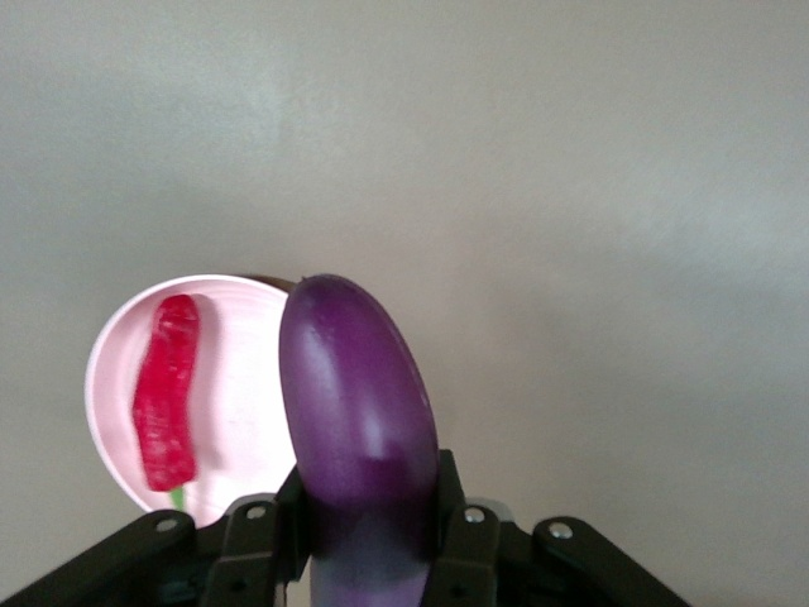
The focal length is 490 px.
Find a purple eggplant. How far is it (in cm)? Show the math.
Location: (359, 417)
Opposite edges: (295, 450), (435, 431)
Span in pixels = sqrt((435 - 295)^2 + (450 - 431)^2) = 141 px
True span: about 3.5 cm
Depth = focal length * true span / span in pixels = 490 * 3.5 / 141 = 12.2 cm
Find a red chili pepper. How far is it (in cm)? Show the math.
Location: (170, 393)
Opposite edges: (134, 392), (189, 393)
Span in pixels = sqrt((189 - 134)^2 + (393 - 392)^2) = 55 px
True span: about 3.4 cm
Depth = focal length * true span / span in pixels = 490 * 3.4 / 55 = 30.3 cm
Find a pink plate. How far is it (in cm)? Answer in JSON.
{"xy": [247, 380], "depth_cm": 33.8}
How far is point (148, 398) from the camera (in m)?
0.314
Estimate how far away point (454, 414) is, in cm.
33.5
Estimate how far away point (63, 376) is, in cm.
35.8
